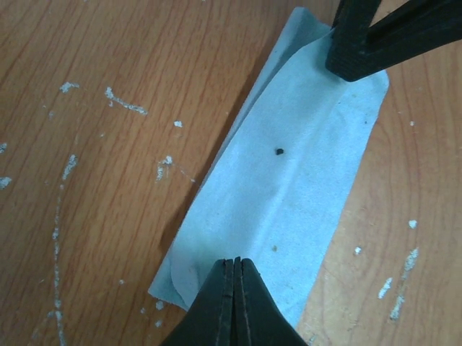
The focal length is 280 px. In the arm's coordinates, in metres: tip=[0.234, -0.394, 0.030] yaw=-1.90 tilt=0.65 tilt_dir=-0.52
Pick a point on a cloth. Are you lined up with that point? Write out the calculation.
Cloth: pixel (265, 207)
Going straight down, the gripper lands at: (232, 277)
Offset right in the image ≈ 0.015 m
Offset up in the image ≈ 0.025 m
Image right, in the arm's axes = (cos(yaw), sin(yaw)) = (cos(-1.90), sin(-1.90)) = (-0.323, -0.946)
Image up, in the arm's axes = (-sin(yaw), cos(yaw)) = (0.946, -0.323)
Move = offset right × image right + offset up × image up = 0.015 × (-0.323, -0.946) + 0.025 × (0.946, -0.323) = (0.019, -0.022) m
Target = tip + move = (0.234, -0.394) + (0.019, -0.022) = (0.253, -0.416) m
Distance to move = √(0.019² + (-0.022)²) = 0.029 m
Lined up (within 0.02 m)? 0.029 ≥ 0.02, so no
